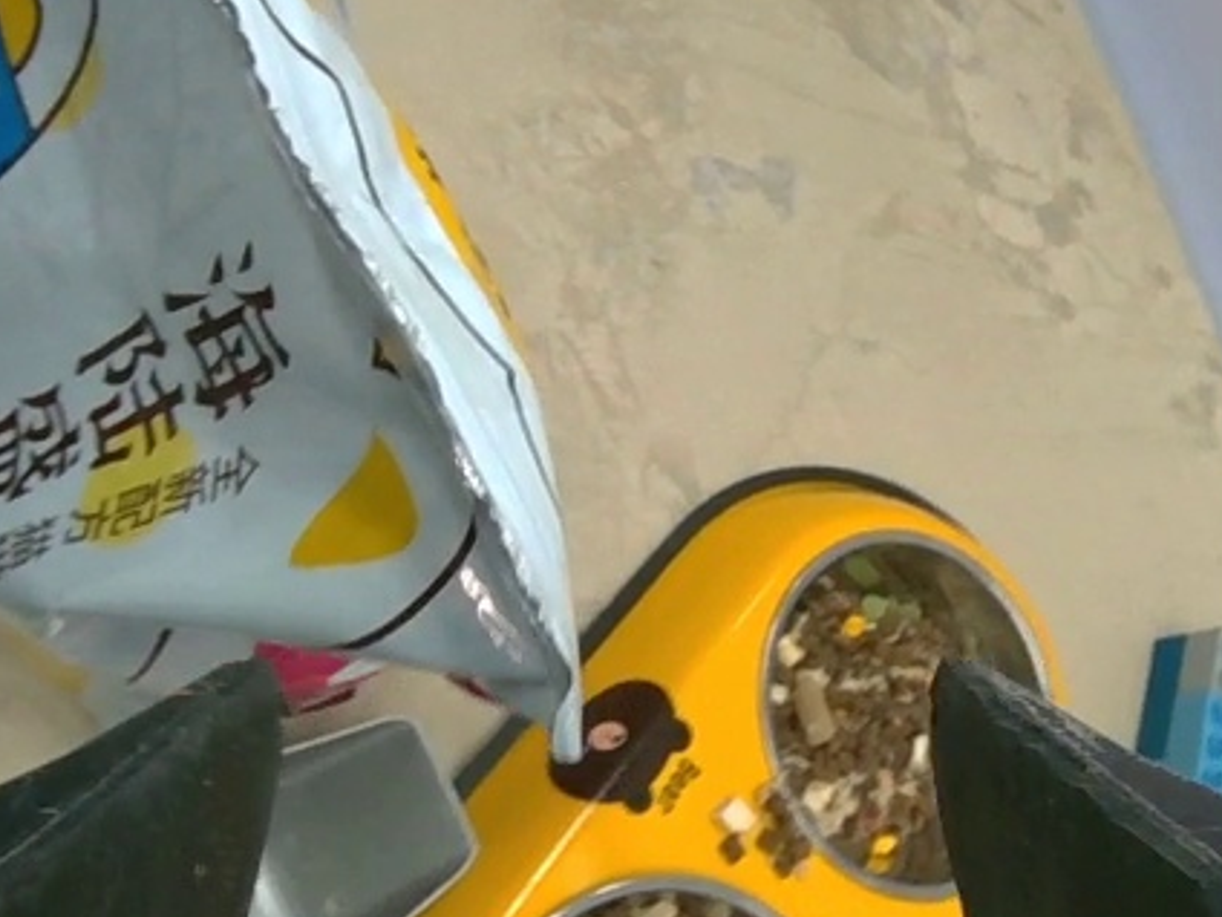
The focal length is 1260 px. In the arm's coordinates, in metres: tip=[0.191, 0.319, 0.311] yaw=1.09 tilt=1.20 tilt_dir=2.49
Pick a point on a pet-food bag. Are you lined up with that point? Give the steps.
Pet-food bag: at (145, 341)
Where the gripper would land if it went straight down: (234, 908)
Gap right in the image ≈ -0.054 m
Gap up in the image ≈ 0.080 m
Image right, in the arm's axes = (cos(yaw), sin(yaw)) = (cos(1.09), sin(1.09)) = (0.462, 0.887)
Image up, in the arm's axes = (-sin(yaw), cos(yaw)) = (-0.887, 0.462)
Move = gap right × image right + gap up × image up = -0.054 × (0.462, 0.887) + 0.080 × (-0.887, 0.462) = (-0.096, -0.011) m
Goal = tip + move = (0.191, 0.319) + (-0.096, -0.011) = (0.095, 0.308) m
Length of the move = √((-0.096)² + (-0.011)²) = 0.097 m
Lined up (within 0.02 m)? 0.097 ≥ 0.02, so no
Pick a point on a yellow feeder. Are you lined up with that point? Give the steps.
Yellow feeder: at (638, 817)
Where the gripper would land if it went straight down: (234, 908)
Gap right in the image ≈ 0.122 m
Gap up in the image ≈ 0.031 m
Image right, in the arm's axes = (cos(yaw), sin(yaw)) = (cos(1.09), sin(1.09)) = (0.462, 0.887)
Image up, in the arm's axes = (-sin(yaw), cos(yaw)) = (-0.887, 0.462)
Move = gap right × image right + gap up × image up = 0.122 × (0.462, 0.887) + 0.031 × (-0.887, 0.462) = (0.029, 0.123) m
Goal = tip + move = (0.191, 0.319) + (0.029, 0.123) = (0.220, 0.442) m
Length of the move = √(0.029² + 0.123²) = 0.126 m
Lined up (within 0.02 m)? 0.126 ≥ 0.02, so no
